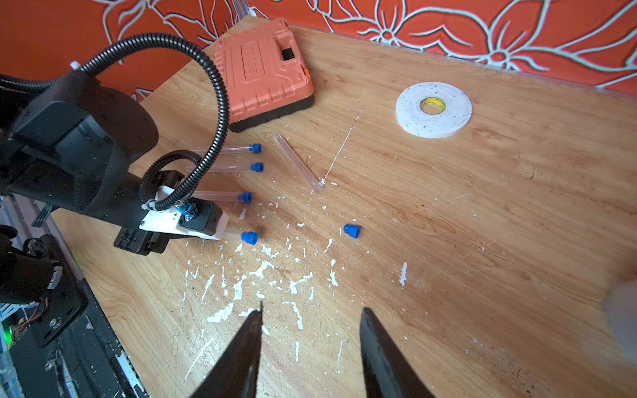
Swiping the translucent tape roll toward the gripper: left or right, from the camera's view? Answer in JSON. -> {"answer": "left"}
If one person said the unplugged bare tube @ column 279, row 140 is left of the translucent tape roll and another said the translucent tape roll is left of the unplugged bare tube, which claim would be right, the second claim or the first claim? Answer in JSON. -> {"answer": "the first claim"}
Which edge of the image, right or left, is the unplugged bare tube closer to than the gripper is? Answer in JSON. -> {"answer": "left"}
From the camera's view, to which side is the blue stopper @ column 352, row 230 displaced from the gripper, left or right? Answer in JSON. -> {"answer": "right"}
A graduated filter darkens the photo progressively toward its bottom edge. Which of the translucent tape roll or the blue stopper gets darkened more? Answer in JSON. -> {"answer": "the blue stopper"}
